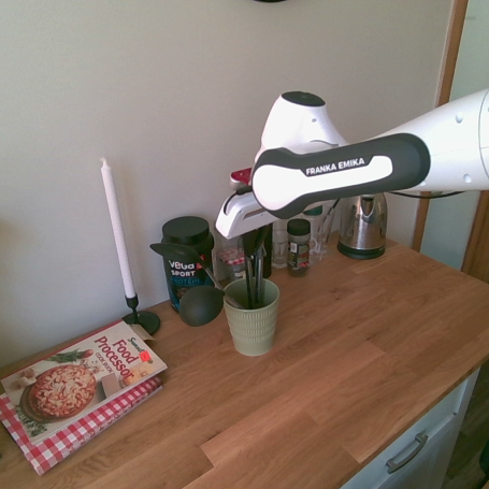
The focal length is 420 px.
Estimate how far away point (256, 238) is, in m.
0.838
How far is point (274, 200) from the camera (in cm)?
58.7
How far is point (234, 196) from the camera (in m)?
0.709
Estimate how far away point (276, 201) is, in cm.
58.6
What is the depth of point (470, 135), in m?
0.440
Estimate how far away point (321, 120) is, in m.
0.635
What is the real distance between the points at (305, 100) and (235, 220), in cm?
22.5
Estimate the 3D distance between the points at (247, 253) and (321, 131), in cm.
32.4
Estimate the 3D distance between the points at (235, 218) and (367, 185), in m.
0.283
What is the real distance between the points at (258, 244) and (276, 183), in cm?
29.9
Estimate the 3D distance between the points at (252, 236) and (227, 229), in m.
0.097
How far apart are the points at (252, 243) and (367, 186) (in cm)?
37.4
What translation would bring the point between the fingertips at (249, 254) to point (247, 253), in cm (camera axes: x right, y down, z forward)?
-0.4, -0.2, -1.4
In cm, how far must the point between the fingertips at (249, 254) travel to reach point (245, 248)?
2.0
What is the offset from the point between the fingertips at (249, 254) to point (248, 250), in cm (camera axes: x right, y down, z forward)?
-0.2, -0.6, -2.2
